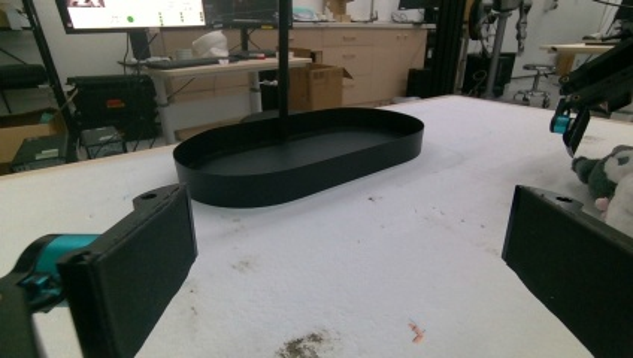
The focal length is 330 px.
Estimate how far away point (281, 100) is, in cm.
40.1
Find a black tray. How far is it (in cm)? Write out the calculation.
Location: (260, 163)
Edges: (180, 176), (421, 137)
Span in pixels = sqrt((421 - 180)^2 + (176 - 137)^2) = 244 px
True span ≈ 25.4 cm
Distance from the camera = focal length * true span / span in pixels = 330 * 25.4 / 244 = 34.4 cm
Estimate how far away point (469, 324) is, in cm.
16.2
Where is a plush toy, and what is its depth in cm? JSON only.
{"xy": [605, 173], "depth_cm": 25.4}
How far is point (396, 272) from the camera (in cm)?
19.7
